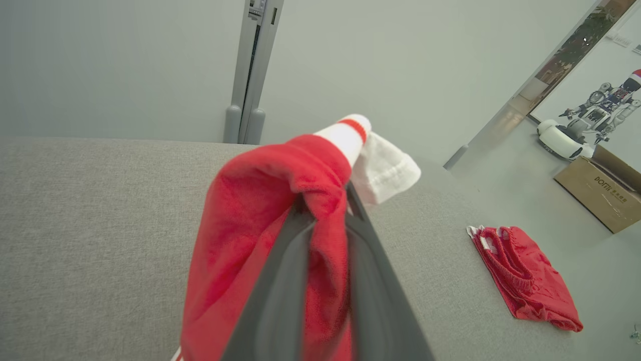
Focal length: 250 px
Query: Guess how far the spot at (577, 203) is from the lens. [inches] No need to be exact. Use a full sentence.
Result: The image puts the spot at (577, 203) at a depth of 72 inches.
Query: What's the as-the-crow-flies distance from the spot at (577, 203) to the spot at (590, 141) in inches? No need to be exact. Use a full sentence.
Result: The Euclidean distance from the spot at (577, 203) to the spot at (590, 141) measures 48 inches.
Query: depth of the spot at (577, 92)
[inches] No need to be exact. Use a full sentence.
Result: Measured from the camera, the spot at (577, 92) is 117 inches away.
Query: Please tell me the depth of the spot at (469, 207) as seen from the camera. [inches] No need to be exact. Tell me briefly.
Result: The spot at (469, 207) sits 20 inches from the camera.
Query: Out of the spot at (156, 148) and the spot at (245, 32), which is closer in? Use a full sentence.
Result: Of the spot at (156, 148) and the spot at (245, 32), nearest the camera position is the spot at (156, 148).
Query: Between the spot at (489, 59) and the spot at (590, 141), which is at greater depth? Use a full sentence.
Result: Given the spot at (489, 59) and the spot at (590, 141), the farther one from the lens is the spot at (590, 141).
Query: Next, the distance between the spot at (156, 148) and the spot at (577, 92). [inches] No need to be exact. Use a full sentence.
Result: A straight line from the spot at (156, 148) to the spot at (577, 92) would be 178 inches long.
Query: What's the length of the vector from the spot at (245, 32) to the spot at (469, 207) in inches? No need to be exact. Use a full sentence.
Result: distance from the spot at (245, 32) to the spot at (469, 207) is roughly 25 inches
